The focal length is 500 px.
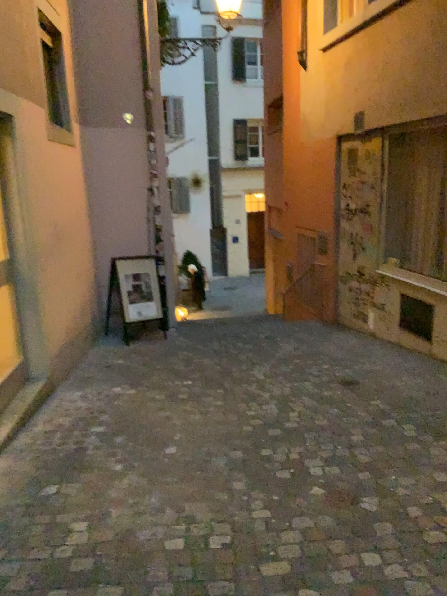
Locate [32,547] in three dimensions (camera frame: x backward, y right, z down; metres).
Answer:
(-2.30, -0.88, 1.18)

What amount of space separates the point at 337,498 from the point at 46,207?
136 inches

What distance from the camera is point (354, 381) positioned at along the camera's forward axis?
14.8 feet

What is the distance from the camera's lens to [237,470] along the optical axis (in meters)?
2.97

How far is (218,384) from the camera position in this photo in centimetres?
469

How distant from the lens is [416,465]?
2.88 metres

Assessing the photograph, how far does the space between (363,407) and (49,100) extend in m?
3.96

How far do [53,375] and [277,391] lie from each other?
2049 millimetres

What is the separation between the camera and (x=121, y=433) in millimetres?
3619

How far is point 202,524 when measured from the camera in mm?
2424

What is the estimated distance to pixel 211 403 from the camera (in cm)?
422

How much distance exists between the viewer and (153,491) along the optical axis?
2.76m

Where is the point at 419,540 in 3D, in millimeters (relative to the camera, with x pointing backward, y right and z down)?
(-2188, 866, 1096)

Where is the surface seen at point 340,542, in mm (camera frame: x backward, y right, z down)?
(-2217, 524, 1121)

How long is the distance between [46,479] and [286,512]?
144 centimetres

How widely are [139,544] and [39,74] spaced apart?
4039 mm

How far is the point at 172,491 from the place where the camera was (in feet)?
9.02

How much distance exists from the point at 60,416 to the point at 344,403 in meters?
2.29
